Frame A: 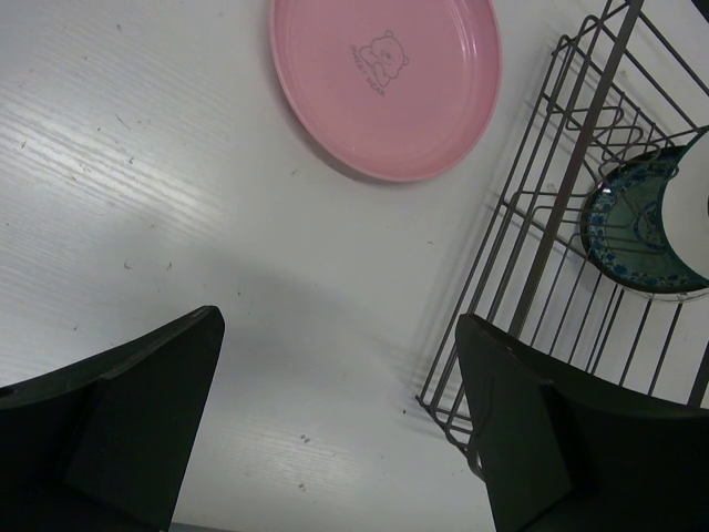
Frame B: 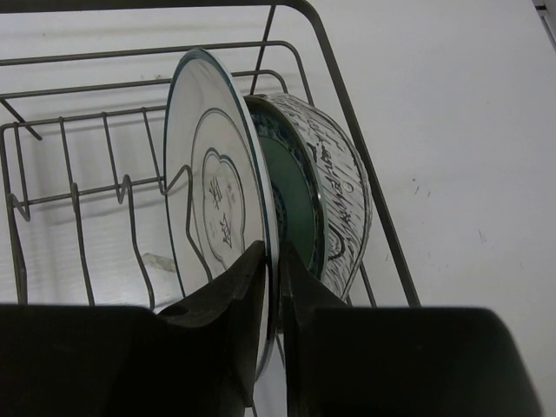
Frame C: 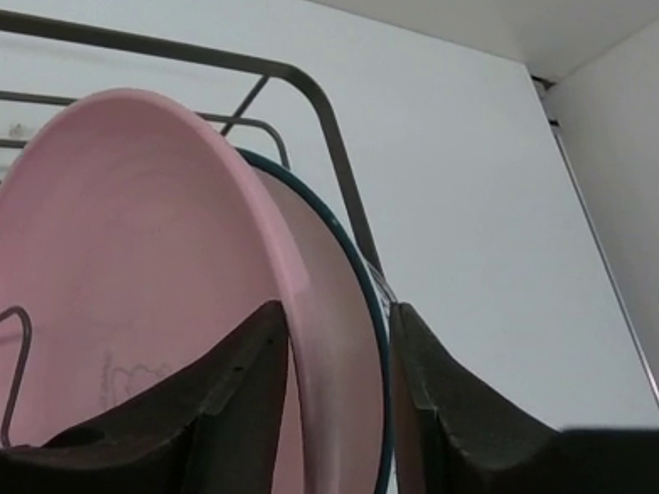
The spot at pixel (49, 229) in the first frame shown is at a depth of 26.2 centimeters.
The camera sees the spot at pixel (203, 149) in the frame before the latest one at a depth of 20.0 centimeters.
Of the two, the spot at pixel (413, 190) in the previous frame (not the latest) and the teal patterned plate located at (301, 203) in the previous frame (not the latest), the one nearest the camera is the teal patterned plate located at (301, 203) in the previous frame (not the latest).
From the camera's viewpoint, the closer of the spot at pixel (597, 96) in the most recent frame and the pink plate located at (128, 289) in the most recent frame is the pink plate located at (128, 289) in the most recent frame.
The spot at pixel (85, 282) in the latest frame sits 23.3 centimeters from the camera.
